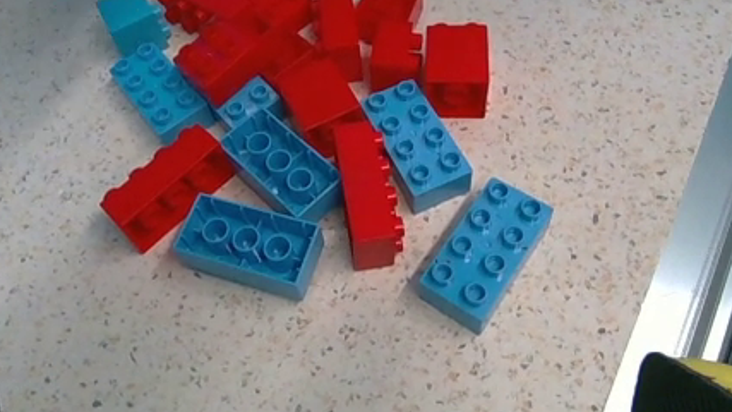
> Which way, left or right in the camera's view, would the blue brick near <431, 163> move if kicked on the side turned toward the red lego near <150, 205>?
right
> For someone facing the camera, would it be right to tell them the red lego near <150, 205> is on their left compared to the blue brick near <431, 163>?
no
